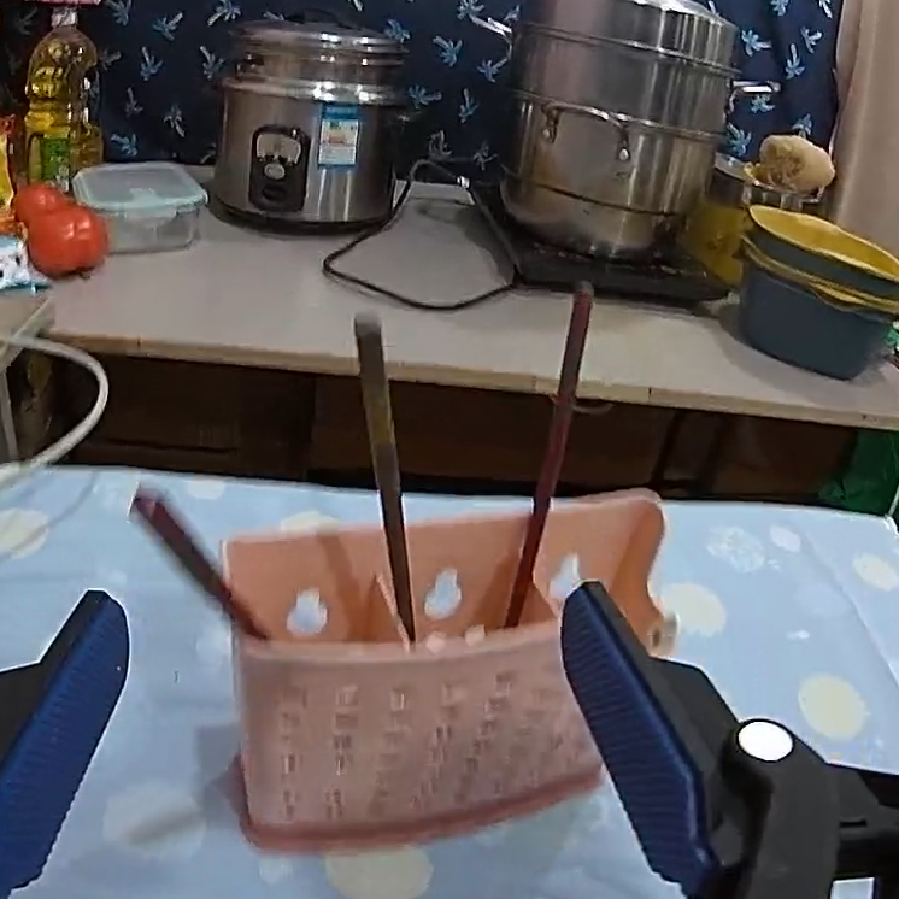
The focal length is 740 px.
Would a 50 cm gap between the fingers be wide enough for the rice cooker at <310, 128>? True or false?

true

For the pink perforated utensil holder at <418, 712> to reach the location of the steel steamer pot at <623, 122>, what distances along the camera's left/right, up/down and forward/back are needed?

28.3 cm right, 41.3 cm up, 48.5 cm forward

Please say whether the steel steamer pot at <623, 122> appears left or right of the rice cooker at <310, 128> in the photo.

right

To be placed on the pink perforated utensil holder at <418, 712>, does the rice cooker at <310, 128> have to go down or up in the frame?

down

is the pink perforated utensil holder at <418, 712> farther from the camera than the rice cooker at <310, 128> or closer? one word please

closer

